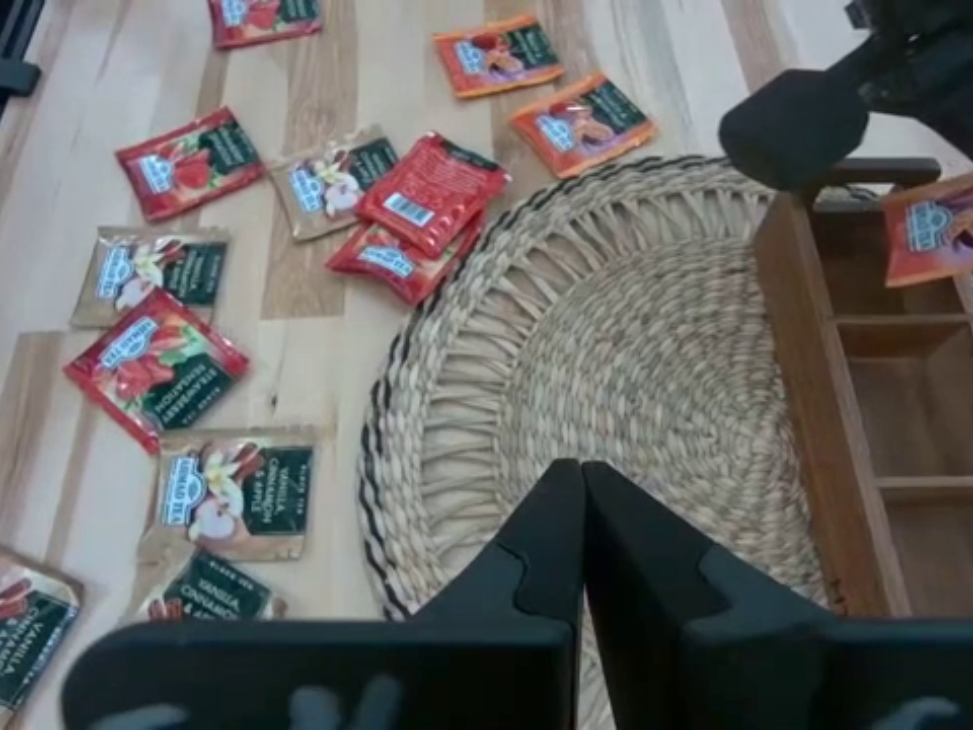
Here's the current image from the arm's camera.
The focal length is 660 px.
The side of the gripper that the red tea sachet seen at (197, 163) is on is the left.
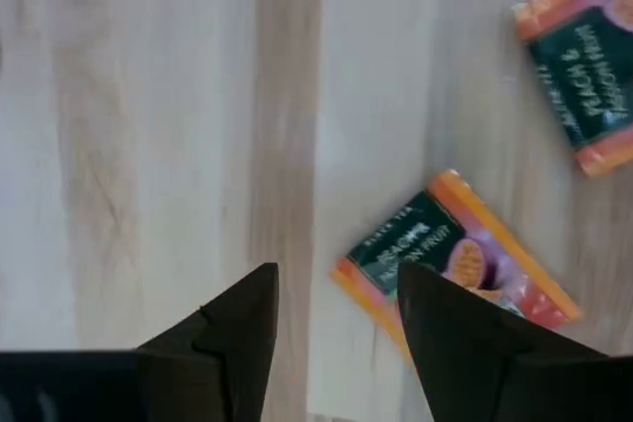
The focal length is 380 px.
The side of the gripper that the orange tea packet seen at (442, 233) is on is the right.
